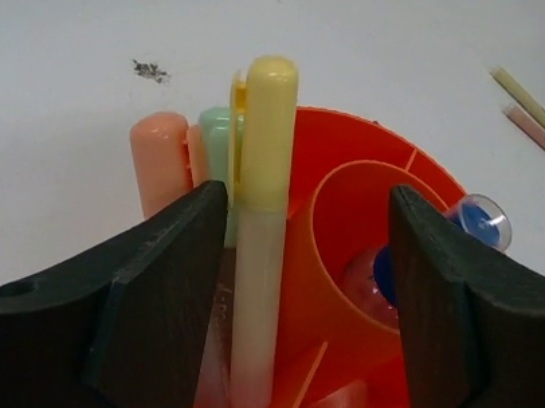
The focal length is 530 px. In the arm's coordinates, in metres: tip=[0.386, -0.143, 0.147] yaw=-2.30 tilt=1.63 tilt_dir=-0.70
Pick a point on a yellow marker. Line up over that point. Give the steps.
Yellow marker: pixel (514, 90)
Where the gripper would land: (191, 347)
Offset right in the picture ≈ 0.251 m
Offset up in the picture ≈ 0.273 m
Picture right, in the arm's axes = (cos(yaw), sin(yaw)) = (cos(-2.30), sin(-2.30)) = (-0.666, -0.746)
Picture up, in the arm's axes = (-sin(yaw), cos(yaw)) = (0.746, -0.666)
Move = offset right × picture right + offset up × picture up = 0.251 × (-0.666, -0.746) + 0.273 × (0.746, -0.666) = (0.036, -0.369) m
Target = tip + move = (0.386, -0.143) + (0.036, -0.369) = (0.422, -0.512) m
Distance to move = √(0.036² + (-0.369)²) = 0.371 m
Lined up before the move (within 0.02 m)? 0.371 ≥ 0.02, so no
